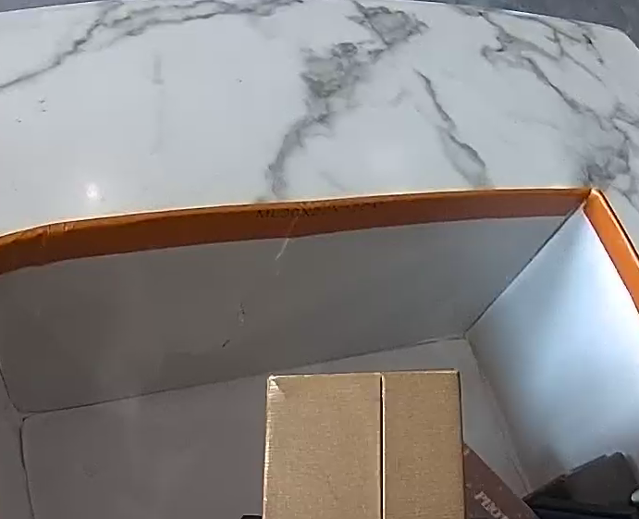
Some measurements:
How far into the scene is the open orange-rimmed box at (276,222), counting from the camera?
Answer:
about 18.2 centimetres
How far is pixel (213,23) from where the picture was taken?
Answer:
about 39.2 centimetres
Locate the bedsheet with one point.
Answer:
I don't see the bedsheet anywhere in the frame.
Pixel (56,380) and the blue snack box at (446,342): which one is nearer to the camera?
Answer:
This image doesn't seem to have a blue snack box in it.
